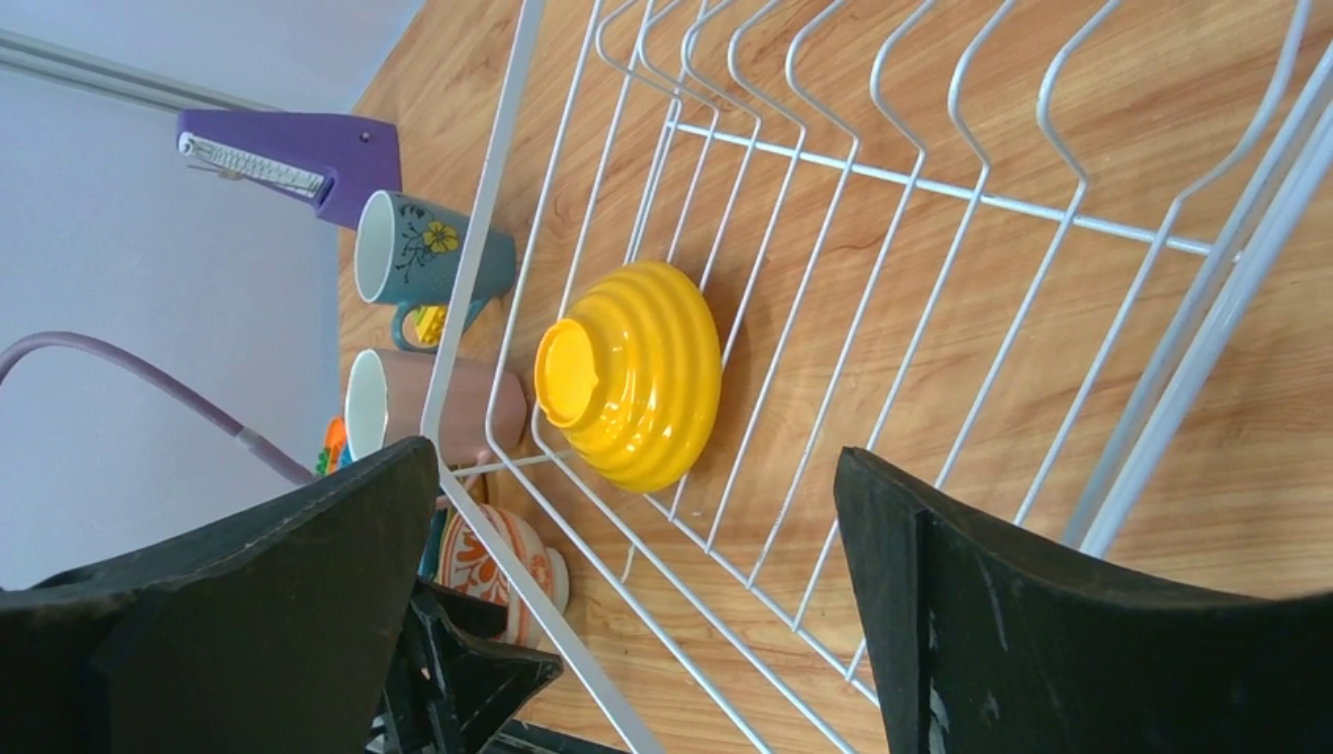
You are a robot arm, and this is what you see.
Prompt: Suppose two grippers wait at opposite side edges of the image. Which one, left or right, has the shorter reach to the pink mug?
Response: left

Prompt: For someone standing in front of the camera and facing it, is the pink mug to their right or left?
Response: right

